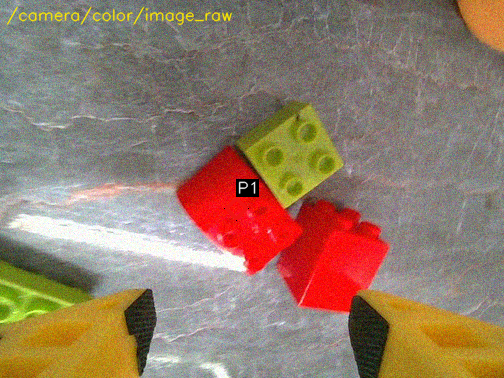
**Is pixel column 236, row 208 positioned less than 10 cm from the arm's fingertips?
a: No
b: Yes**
b

